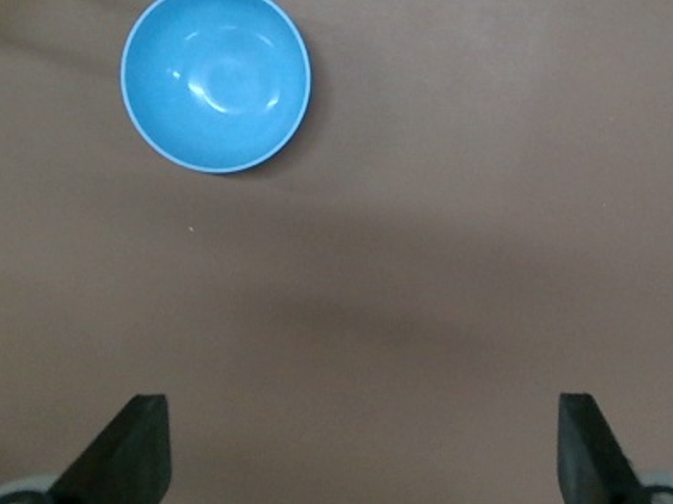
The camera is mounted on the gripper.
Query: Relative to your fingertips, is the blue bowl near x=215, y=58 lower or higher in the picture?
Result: Higher.
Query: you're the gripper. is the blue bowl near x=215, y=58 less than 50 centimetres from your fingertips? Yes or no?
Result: Yes.
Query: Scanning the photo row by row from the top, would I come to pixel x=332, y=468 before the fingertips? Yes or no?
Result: No.
